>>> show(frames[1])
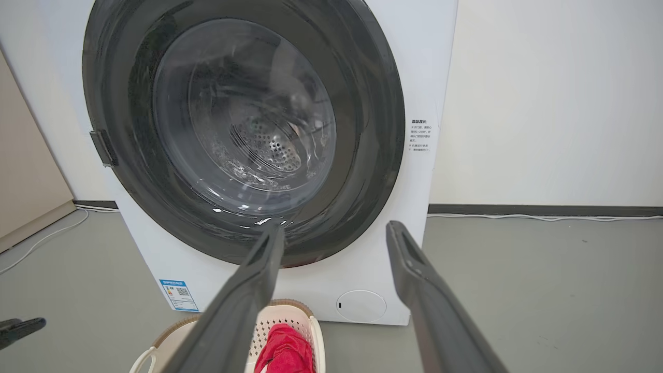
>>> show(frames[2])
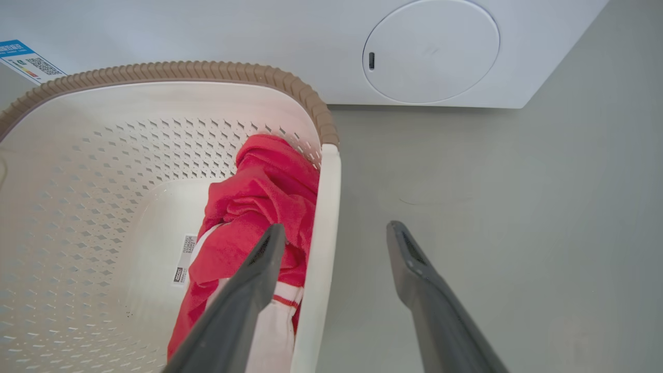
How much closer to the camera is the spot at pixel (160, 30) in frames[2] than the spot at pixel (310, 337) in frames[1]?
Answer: 25.6 centimeters
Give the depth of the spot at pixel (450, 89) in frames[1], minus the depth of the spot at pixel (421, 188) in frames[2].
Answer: 47.3 centimeters
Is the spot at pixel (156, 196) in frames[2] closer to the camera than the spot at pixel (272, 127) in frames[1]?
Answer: Yes
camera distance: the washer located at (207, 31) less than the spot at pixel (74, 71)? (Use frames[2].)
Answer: Yes
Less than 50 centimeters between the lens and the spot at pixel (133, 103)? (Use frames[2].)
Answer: Yes
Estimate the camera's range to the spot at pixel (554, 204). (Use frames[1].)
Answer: ~86.5 centimeters
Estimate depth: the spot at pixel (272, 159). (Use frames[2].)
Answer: ~17.1 centimeters
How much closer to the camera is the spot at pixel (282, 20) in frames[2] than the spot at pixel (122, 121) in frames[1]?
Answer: 19.4 centimeters
